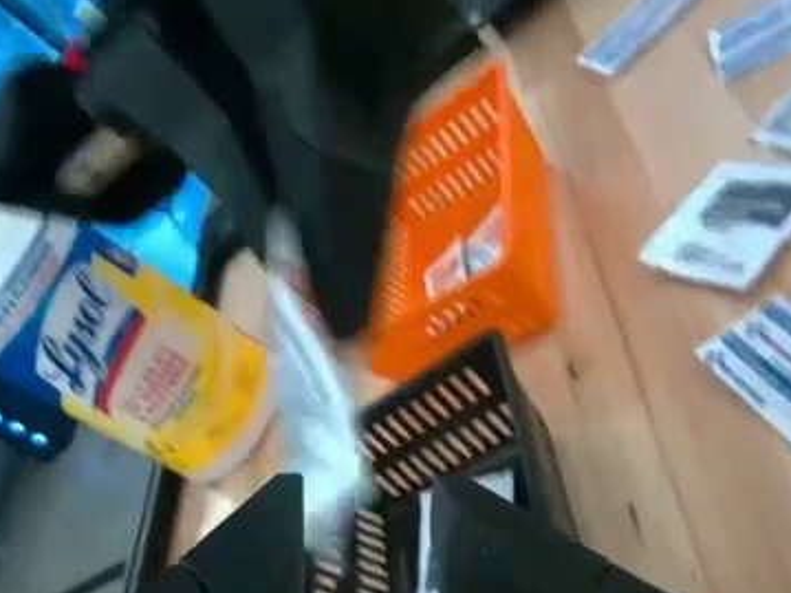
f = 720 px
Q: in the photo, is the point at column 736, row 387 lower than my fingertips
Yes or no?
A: no
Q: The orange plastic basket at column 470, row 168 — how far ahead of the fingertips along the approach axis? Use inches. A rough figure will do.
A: about 13 in
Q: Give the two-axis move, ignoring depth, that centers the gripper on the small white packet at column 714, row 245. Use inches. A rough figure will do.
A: 6 in to the right; 0 in up
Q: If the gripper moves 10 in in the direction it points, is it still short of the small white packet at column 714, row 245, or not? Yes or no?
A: no
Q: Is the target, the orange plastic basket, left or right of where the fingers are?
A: right
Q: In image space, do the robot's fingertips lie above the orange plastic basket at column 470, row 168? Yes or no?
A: no
